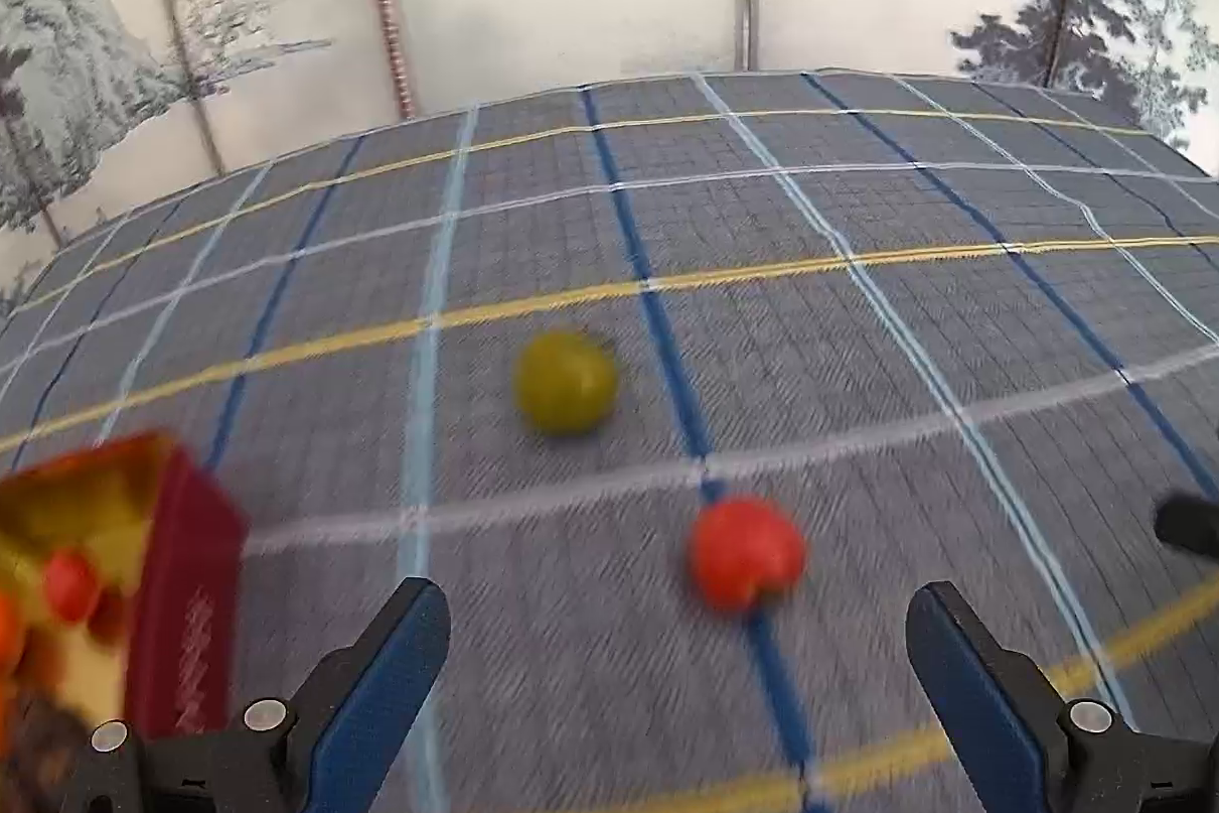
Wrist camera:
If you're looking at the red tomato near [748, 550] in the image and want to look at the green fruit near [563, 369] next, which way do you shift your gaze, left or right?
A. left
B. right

A

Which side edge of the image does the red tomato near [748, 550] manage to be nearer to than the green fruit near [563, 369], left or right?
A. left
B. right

B

